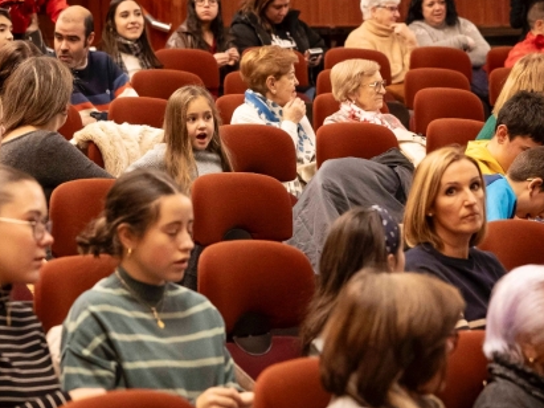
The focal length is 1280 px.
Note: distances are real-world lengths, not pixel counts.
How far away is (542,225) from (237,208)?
2.74 feet

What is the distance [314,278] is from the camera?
10.1ft

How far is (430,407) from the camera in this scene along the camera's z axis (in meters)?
2.21

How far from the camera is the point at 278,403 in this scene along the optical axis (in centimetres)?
221

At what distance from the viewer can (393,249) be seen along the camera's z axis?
110 inches

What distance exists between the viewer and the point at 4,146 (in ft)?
12.2

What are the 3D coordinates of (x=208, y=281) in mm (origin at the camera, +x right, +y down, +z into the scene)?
(-144, 175, 2907)

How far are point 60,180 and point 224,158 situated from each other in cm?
60

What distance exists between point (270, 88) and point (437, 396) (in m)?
2.80

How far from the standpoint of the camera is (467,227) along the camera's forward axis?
3063 millimetres

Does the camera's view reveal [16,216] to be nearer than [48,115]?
Yes

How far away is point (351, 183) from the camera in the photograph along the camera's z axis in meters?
3.99

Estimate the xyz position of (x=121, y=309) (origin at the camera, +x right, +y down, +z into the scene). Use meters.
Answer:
(-0.29, 0.20, 2.44)

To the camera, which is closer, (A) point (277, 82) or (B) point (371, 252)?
(B) point (371, 252)

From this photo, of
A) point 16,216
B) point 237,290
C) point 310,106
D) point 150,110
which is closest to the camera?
point 16,216

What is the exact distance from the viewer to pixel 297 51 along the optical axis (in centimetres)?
687

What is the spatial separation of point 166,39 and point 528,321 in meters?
5.19

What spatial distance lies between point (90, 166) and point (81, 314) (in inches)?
55.5

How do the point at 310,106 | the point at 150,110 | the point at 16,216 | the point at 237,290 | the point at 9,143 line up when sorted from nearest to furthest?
the point at 16,216
the point at 237,290
the point at 9,143
the point at 150,110
the point at 310,106

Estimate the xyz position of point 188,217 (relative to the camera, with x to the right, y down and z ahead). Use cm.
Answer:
(-16, 3, 253)

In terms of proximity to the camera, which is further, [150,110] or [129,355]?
[150,110]

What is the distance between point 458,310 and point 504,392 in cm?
30

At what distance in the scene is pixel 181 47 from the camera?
660 centimetres
